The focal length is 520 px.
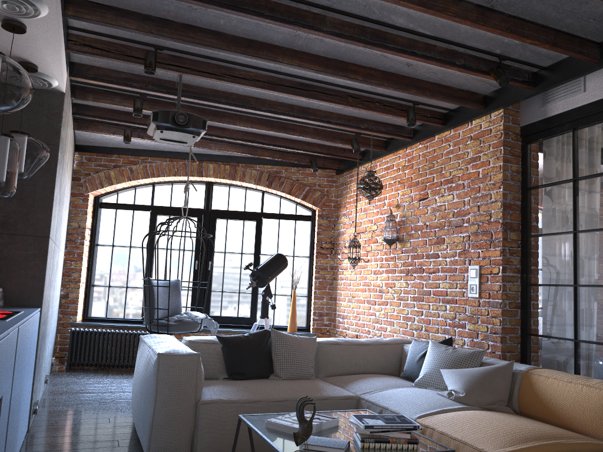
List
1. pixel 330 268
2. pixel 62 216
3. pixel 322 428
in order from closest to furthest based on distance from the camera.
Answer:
pixel 322 428 → pixel 62 216 → pixel 330 268

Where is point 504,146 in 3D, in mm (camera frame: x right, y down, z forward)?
(1605, -656, 4119)

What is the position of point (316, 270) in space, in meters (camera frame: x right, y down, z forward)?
(0.19, 0.53, 6.70)

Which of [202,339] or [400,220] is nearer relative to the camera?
[202,339]

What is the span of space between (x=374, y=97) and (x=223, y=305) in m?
40.6

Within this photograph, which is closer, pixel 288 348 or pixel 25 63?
pixel 25 63

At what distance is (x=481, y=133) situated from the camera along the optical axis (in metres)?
4.35

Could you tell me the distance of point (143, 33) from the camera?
10.7 feet

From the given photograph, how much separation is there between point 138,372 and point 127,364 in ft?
9.20

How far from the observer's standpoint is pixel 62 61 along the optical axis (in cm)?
336

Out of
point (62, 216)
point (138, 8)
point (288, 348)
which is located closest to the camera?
point (138, 8)

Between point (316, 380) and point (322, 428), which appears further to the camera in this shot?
point (316, 380)

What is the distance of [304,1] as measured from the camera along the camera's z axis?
302cm

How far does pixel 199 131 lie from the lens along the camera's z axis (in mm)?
3929

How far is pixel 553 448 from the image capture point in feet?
8.24

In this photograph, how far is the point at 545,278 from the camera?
3.86 m

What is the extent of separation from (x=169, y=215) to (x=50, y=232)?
3096 millimetres

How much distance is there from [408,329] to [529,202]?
1.72 metres

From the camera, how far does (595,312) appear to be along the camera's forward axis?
3464 mm

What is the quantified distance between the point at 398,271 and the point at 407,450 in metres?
3.18

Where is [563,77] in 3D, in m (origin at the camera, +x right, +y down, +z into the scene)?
(1.79, -1.04, 3.57)

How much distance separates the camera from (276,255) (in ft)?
19.7

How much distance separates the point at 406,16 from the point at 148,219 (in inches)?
1662
